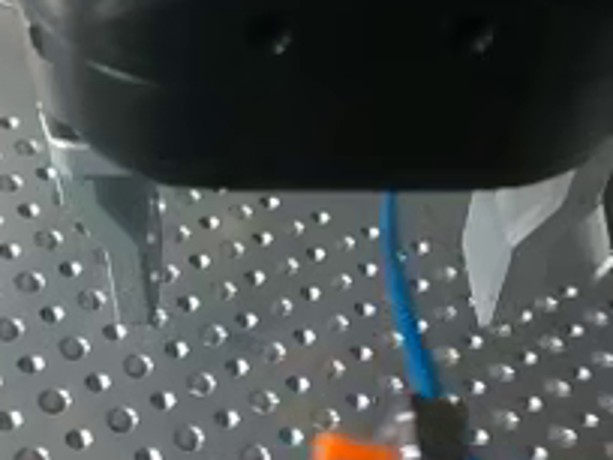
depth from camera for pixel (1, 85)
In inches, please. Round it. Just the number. 13
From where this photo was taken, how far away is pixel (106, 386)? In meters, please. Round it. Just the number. 0.27
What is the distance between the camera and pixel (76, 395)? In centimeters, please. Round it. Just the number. 26
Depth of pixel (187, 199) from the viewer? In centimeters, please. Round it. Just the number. 33
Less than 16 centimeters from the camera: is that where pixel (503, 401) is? No
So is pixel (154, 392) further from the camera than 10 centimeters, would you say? Yes
